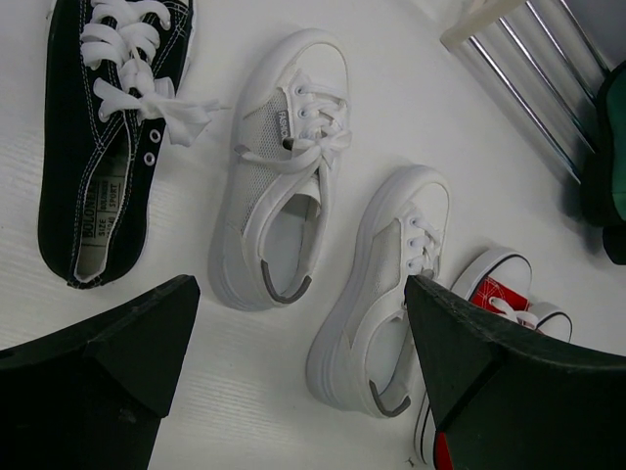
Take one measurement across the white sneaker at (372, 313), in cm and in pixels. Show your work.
Actual span ≈ 22.5 cm
Edge pixels: (353, 410), (403, 168)
Span in pixels = √((403 − 353)² + (410 − 168)²) = 247 px
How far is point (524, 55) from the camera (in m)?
0.472
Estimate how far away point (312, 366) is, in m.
0.337
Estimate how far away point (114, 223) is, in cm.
21.9
